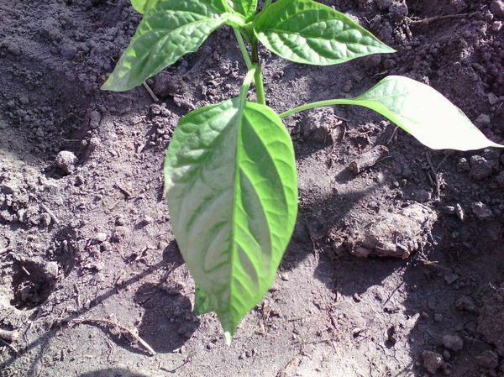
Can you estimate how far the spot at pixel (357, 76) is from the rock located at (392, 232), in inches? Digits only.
4.3

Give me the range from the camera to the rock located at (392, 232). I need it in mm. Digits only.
393

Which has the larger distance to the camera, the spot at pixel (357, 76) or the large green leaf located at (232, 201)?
spot at pixel (357, 76)

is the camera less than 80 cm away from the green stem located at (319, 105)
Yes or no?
yes

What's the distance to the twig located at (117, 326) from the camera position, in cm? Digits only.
37.7

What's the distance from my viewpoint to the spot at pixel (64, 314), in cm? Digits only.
38.0

